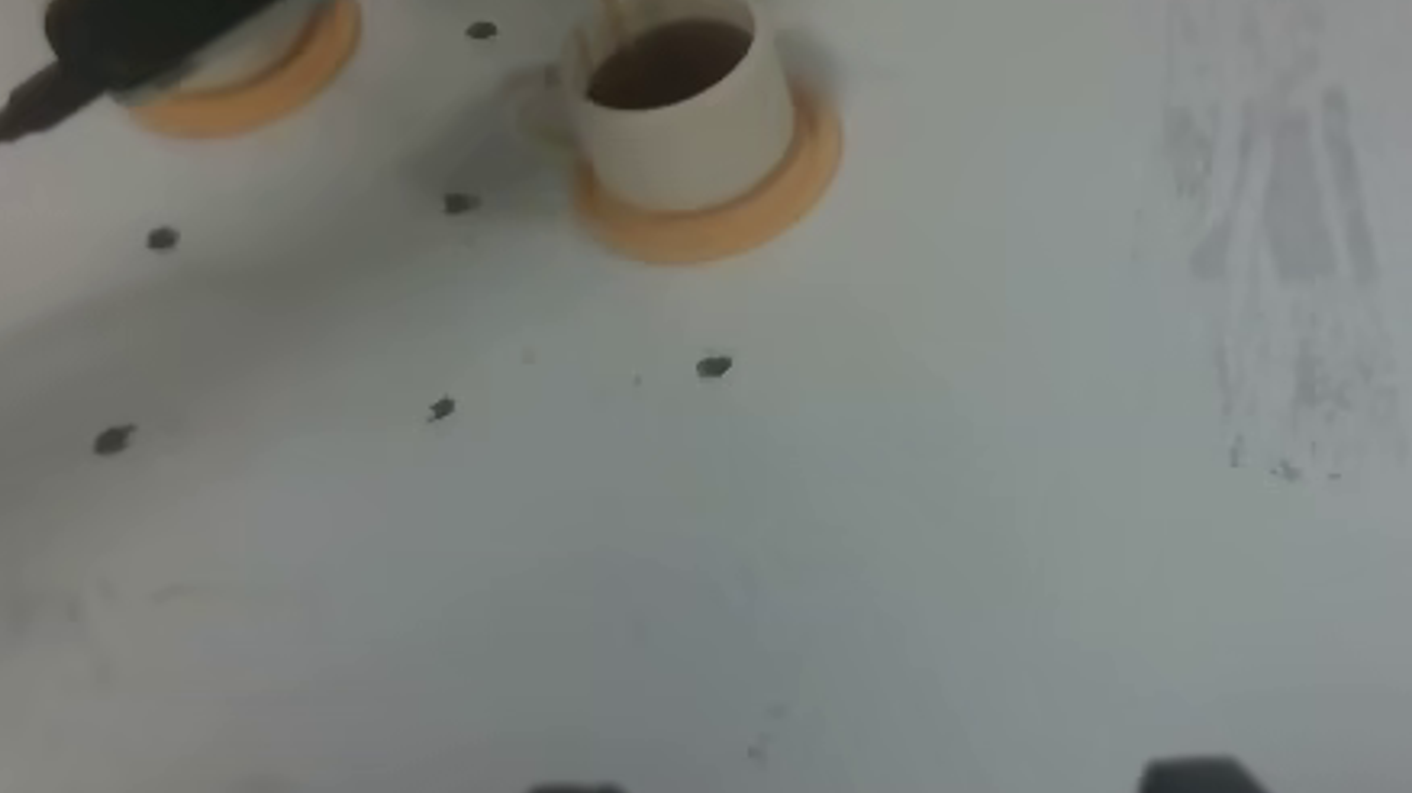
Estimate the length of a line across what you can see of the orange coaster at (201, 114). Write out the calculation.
Real span ~ 6.4 cm
Edges: (168, 134), (358, 30)
Span in the image = sqrt((358 - 168)**2 + (134 - 30)**2) = 217 px
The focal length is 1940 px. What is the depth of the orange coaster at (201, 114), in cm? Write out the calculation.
Distance from the camera = focal length * real span / span in the image = 1940 * 6.4 / 217 = 57.2 cm
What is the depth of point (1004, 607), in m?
0.415
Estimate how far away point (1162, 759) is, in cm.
38.5
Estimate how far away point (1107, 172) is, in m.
0.493
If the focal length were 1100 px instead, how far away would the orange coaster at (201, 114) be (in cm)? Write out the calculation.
Distance from the camera = focal length * real span / span in the image = 1100 * 6.4 / 217 = 32.4 cm
